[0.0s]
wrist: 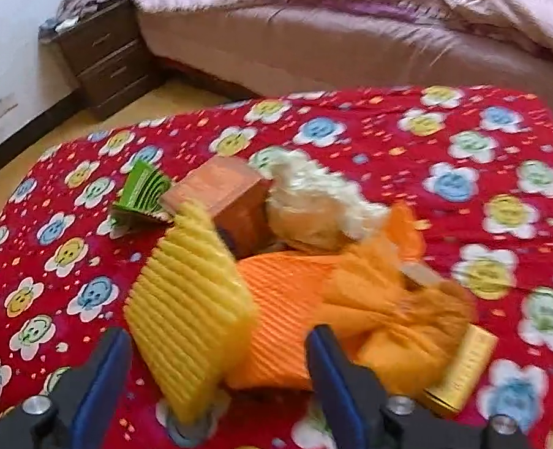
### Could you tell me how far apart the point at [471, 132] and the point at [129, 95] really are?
177.1 cm

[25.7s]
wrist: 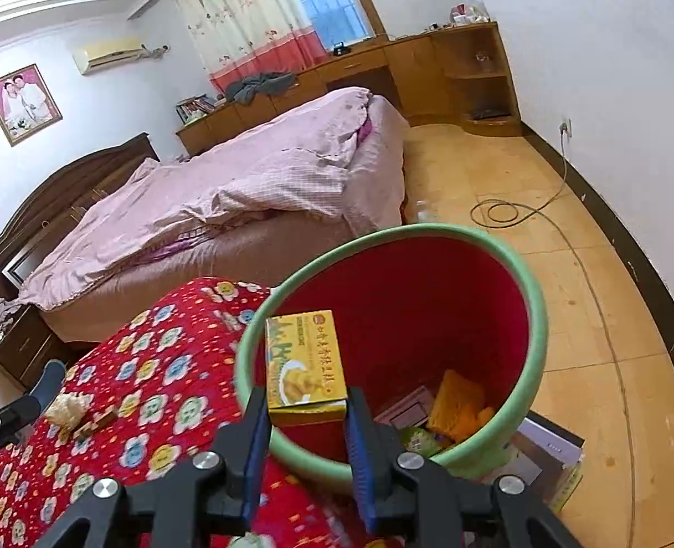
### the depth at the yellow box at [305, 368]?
11.5 cm

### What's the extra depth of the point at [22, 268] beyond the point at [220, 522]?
145.0 cm

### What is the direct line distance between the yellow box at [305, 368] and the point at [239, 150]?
174.2 cm

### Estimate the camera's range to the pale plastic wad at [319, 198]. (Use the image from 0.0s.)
17.5 cm

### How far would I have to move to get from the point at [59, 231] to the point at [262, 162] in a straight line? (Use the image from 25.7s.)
197.0 cm

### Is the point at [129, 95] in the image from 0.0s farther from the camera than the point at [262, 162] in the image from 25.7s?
Yes

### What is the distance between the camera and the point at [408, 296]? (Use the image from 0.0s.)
15.2 cm

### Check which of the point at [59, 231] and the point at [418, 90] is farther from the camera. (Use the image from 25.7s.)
The point at [418, 90]

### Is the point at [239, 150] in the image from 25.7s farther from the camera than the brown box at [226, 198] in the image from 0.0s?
Yes

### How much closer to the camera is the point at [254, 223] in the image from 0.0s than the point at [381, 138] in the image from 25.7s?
110.2 cm

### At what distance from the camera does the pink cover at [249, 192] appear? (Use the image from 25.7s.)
80.6 cm

